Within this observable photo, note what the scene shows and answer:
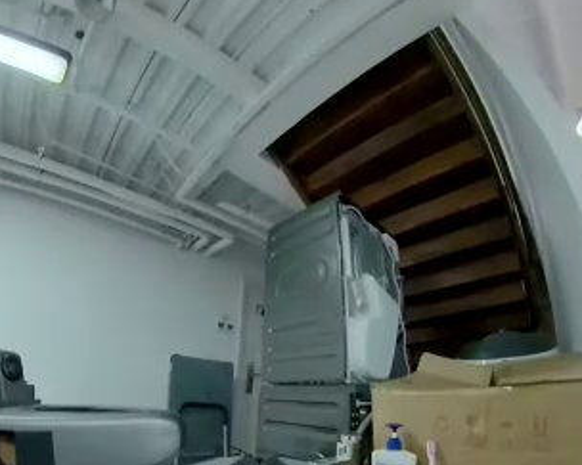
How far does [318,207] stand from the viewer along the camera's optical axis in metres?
1.454

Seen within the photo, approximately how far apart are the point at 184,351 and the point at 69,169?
6.143 feet

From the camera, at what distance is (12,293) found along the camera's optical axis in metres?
1.608

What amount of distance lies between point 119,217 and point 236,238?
3.939 ft

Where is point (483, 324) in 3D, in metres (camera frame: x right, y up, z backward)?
(1.801, -0.755, -2.344)

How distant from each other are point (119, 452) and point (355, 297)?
1.155 metres

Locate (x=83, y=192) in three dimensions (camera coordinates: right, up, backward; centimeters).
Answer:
(-167.1, 40.9, -207.5)

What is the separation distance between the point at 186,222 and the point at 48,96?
1581 mm

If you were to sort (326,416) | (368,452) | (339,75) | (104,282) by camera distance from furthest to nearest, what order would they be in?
(104,282) > (339,75) > (326,416) > (368,452)

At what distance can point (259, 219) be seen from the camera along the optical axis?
9.539 feet

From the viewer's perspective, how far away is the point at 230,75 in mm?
1694

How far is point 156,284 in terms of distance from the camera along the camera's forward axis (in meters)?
2.524

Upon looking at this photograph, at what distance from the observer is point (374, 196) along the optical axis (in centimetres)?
214.7

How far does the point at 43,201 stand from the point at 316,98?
92.44 inches

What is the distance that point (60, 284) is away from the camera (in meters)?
1.907

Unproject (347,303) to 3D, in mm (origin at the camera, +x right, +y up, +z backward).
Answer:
(231, -277, -1129)

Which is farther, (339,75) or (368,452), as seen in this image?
(339,75)

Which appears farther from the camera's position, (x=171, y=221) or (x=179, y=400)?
(x=171, y=221)

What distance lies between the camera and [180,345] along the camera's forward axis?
240.5 cm

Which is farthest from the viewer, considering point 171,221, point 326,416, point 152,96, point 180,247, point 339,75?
point 180,247

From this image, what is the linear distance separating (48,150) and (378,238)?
9.044 feet

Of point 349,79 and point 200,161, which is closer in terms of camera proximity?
point 349,79

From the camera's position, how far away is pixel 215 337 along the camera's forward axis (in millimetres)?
2715
